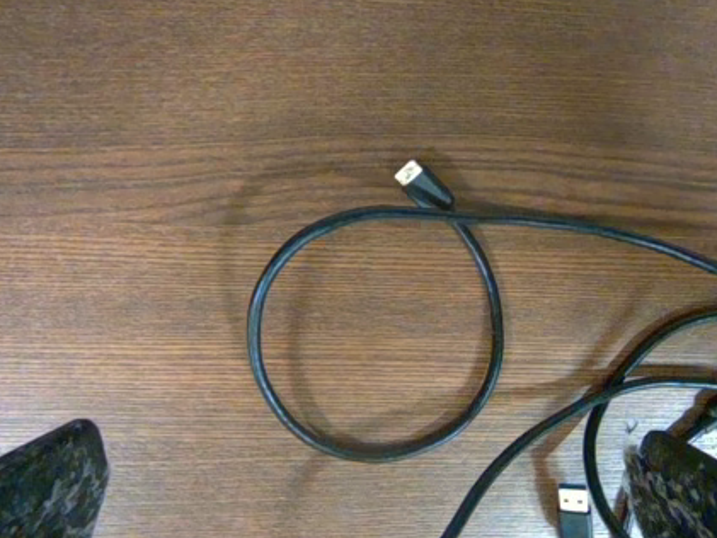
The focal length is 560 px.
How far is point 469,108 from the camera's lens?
0.870 ft

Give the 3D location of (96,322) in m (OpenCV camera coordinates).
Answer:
(-0.120, 0.025, 0.257)

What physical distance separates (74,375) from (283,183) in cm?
13.0

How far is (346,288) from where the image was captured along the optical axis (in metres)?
0.262

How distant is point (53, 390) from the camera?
25.6 cm

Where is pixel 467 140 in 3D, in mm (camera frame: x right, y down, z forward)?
(53, -62, 265)

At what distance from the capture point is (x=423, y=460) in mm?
263

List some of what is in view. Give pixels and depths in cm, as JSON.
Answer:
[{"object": "USB plug", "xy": [574, 511], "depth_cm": 26.3}]

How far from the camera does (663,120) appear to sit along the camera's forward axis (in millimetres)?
269

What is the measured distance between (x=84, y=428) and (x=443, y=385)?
0.196 m

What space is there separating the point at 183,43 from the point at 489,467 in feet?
0.814

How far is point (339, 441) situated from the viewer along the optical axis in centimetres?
26.2

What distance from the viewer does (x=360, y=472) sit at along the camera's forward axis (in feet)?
0.860

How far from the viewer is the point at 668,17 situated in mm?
269

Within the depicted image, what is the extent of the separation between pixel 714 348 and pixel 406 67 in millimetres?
208
